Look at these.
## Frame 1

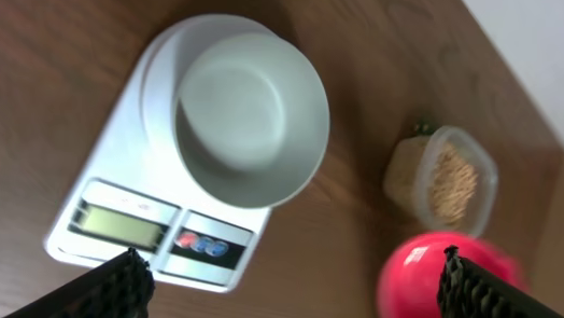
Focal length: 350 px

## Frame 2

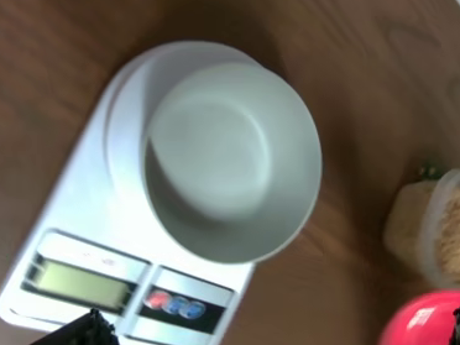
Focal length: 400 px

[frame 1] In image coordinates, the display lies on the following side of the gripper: left.
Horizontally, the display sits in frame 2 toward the left.
